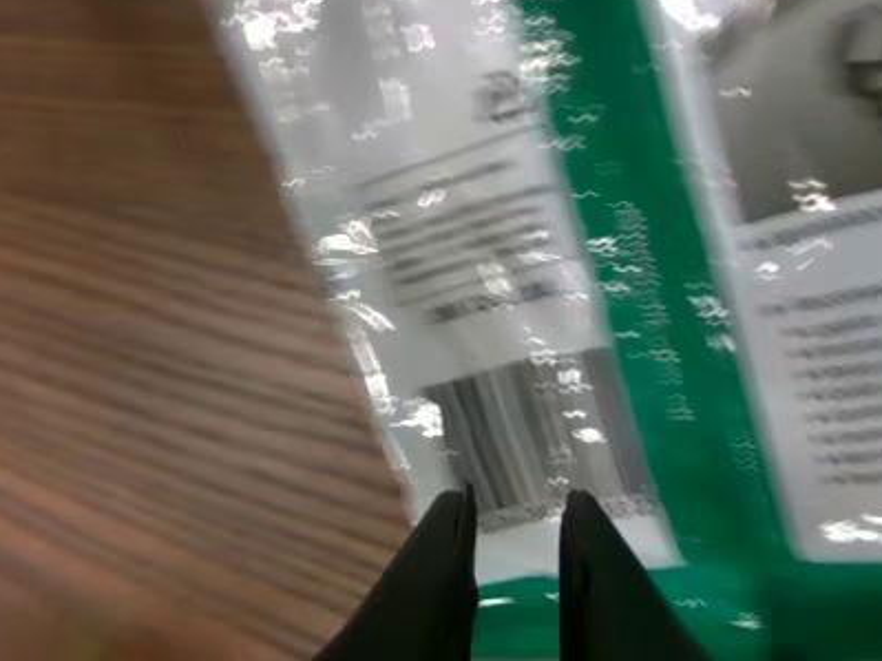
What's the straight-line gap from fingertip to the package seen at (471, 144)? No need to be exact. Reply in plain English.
The straight-line distance between the gripper tips and the package seen at (471, 144) is 7 cm.
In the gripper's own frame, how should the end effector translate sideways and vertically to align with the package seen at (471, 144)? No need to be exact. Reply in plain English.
In the gripper frame, pointing the fingers straight at the package seen at (471, 144) calls for a shift of 1 cm to the left and 4 cm up.
